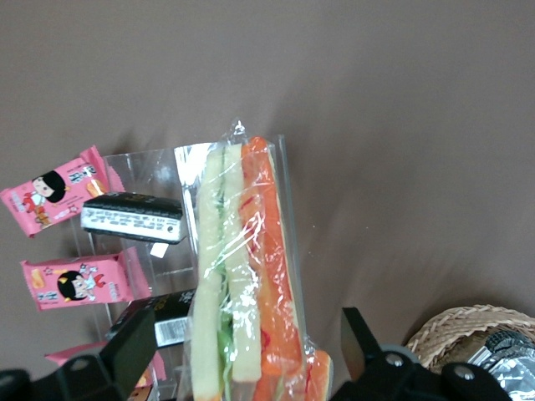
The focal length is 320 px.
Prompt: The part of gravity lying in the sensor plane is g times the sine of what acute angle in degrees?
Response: 10 degrees

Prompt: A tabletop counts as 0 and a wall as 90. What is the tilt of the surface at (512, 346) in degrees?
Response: 50 degrees

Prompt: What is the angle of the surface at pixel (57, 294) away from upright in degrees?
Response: 86 degrees

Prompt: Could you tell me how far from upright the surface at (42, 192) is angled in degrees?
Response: 88 degrees

